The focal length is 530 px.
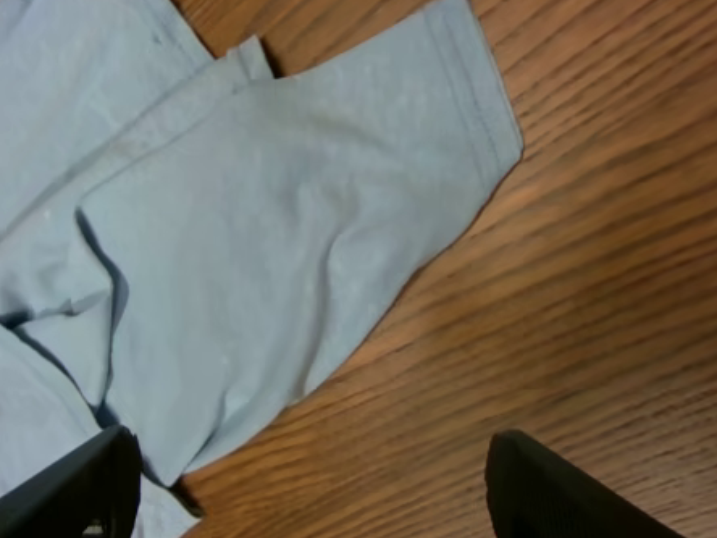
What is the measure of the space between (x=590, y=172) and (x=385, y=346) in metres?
0.099

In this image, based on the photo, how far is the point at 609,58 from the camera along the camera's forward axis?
0.180m

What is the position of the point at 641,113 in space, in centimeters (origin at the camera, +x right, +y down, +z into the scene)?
(9.3, -5.1, 18.0)

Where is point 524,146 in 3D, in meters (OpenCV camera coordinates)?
(0.058, -0.044, 0.191)

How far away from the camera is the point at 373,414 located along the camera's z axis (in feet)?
0.722

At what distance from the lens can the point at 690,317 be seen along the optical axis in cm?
18.4

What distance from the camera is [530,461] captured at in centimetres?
8.1

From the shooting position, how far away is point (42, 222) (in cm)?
22.6

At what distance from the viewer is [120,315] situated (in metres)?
0.252

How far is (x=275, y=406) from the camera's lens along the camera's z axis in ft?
0.760

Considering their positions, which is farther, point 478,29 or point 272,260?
point 272,260

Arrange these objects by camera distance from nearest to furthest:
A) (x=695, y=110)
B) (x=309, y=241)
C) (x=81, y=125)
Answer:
(x=695, y=110) → (x=309, y=241) → (x=81, y=125)

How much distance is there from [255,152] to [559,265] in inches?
5.01

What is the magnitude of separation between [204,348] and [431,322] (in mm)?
106

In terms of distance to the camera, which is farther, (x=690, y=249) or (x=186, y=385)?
(x=186, y=385)

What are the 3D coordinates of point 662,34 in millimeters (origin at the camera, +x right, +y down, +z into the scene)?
(97, -75, 175)

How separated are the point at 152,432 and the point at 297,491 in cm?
8.0

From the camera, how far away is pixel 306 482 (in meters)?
0.234

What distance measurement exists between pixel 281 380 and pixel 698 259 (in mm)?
162

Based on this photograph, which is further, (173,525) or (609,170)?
(173,525)

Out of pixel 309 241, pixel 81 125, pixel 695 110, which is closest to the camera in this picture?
pixel 695 110

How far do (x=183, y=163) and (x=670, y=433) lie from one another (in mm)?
217

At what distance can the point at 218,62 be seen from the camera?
219mm
